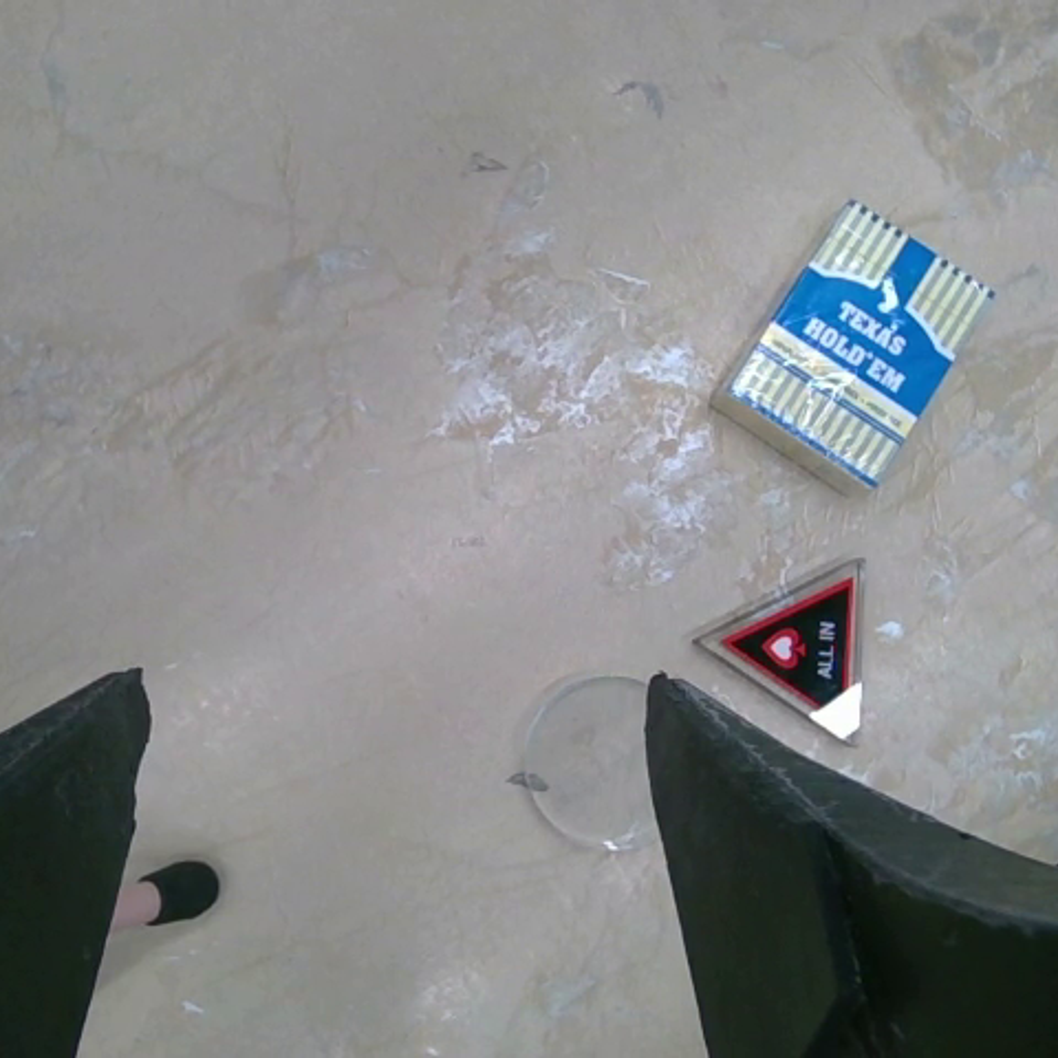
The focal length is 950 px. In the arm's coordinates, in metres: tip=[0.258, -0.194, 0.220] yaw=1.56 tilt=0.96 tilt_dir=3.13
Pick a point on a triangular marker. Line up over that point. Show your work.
Triangular marker: at (785, 640)
Where the gripper would land: (416, 668)
Gap right in the picture ≈ 0.137 m
Gap up in the picture ≈ 0.011 m
Picture right, in the arm's axes = (cos(yaw), sin(yaw)) = (cos(1.56), sin(1.56)) = (0.011, 1.000)
Picture up, in the arm's axes = (-sin(yaw), cos(yaw)) = (-1.000, 0.011)
Move = gap right × picture right + gap up × picture up = 0.137 × (0.011, 1.000) + 0.011 × (-1.000, 0.011) = (-0.009, 0.137) m
Target = tip + move = (0.258, -0.194) + (-0.009, 0.137) = (0.249, -0.057) m
Distance to move = √((-0.009)² + 0.137²) = 0.137 m
Lined up already (within 0.02 m)? 0.137 ≥ 0.02, so no
